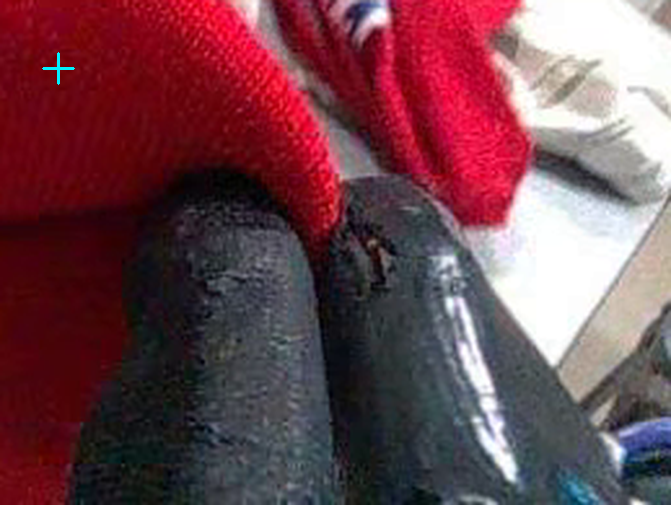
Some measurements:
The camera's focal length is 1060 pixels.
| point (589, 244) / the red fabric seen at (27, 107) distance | 19 in. |
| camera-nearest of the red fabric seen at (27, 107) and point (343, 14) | The red fabric seen at (27, 107). |
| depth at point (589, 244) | 21 in. |
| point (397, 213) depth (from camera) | 3 in. |
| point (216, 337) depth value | 3 in. |
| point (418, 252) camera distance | 3 in. |
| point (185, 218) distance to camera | 3 in. |
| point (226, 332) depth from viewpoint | 3 in. |
